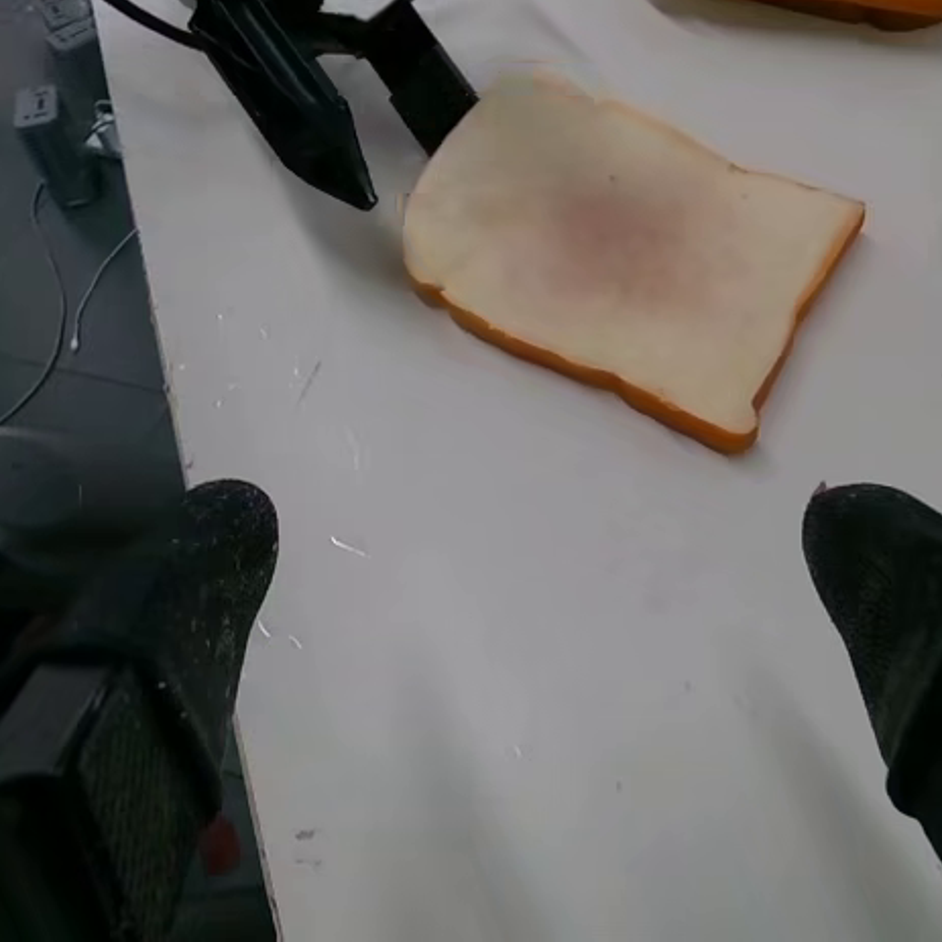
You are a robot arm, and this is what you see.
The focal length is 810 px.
**Can you tell whether the bread slice at <652, 269> is broader than 10 cm?
[1] No
[2] Yes**
[2]

